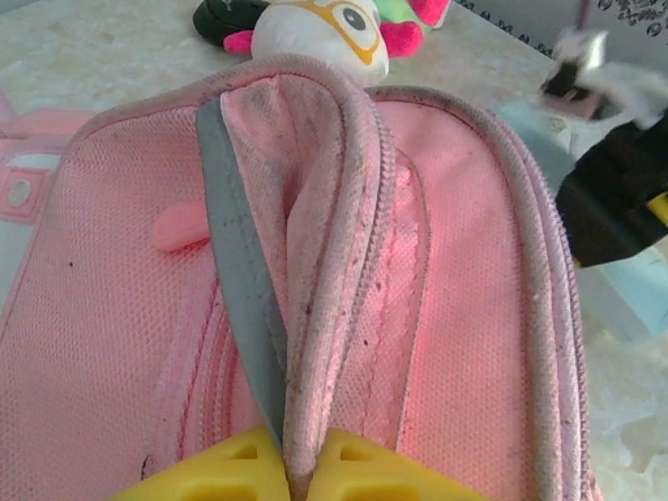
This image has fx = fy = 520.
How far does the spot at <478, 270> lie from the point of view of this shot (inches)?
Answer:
4
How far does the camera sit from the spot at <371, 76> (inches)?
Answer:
17
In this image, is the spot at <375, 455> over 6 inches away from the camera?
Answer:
no
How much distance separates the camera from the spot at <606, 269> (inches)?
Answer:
14
